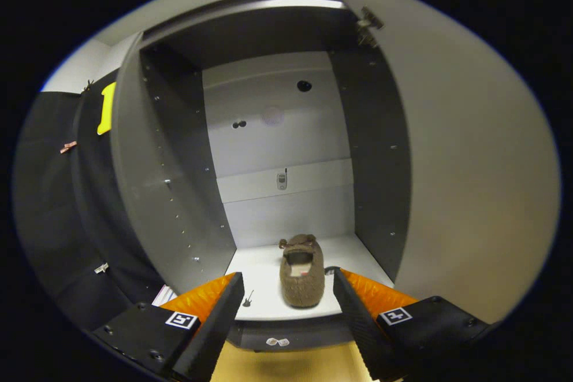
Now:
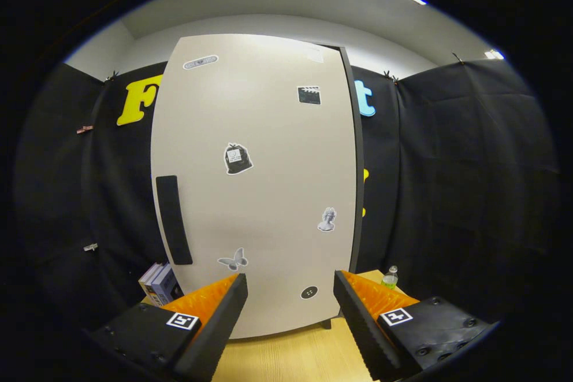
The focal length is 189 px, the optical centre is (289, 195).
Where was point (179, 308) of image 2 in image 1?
on the gripper
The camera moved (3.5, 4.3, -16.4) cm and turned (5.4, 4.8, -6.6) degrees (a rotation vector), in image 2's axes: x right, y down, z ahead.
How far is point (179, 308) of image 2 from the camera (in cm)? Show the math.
Same point in image 1: it moves with the camera, so can't triangulate
Estimated depth ≈ 8.0 cm
